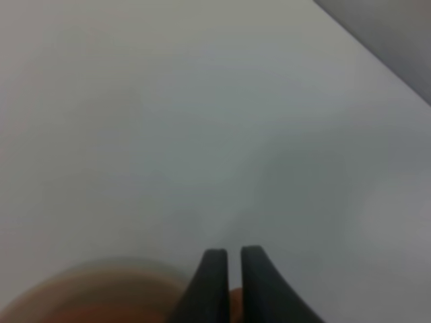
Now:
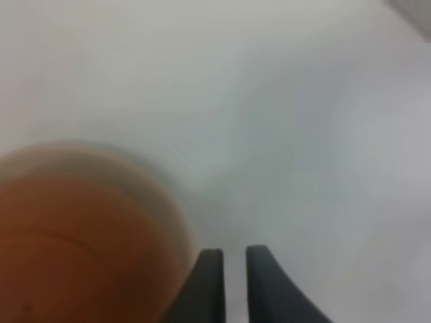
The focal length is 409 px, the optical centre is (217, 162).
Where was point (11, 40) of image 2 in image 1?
[133, 148]
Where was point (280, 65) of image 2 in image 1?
[382, 187]
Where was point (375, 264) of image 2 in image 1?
out of view
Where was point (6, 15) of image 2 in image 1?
[131, 125]
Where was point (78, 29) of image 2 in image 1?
[194, 142]
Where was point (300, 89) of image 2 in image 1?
[401, 212]
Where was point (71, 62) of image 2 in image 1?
[184, 172]
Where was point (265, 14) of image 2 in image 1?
[368, 137]
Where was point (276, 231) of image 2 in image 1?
out of view
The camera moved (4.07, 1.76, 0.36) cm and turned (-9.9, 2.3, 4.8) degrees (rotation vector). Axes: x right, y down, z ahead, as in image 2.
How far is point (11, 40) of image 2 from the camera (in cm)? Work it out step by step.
Match in image 1: (133, 148)
Lens distortion: small
Without the rotation = (133, 148) rotated by (9.9, -2.3, -4.8) degrees = (110, 84)
Shift in x = 110 - 11 = 99 px
Pixels from centre = 110 - 217 = -107 px
Depth = (focal length · move right - pixels from centre · move ahead) / shift = (409 · 4.07 - (-107) · 0.36) / 99 = (1664.63 - (-38.52)) / 99 = 1703.15 / 99 = 17.2 cm
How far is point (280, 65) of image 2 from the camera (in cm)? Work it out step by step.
Match in image 1: (382, 187)
Lens distortion: small
Without the rotation = (382, 187) rotated by (9.9, -2.3, -4.8) degrees = (363, 103)
Shift in x = 363 - 280 = 83 px
Pixels from centre = 363 - 217 = 146 px
Depth = (focal length · move right - pixels from centre · move ahead) / shift = (409 · 4.07 - 146 · 0.36) / 83 = (1664.63 - 52.56) / 83 = 1612.07 / 83 = 19.4 cm
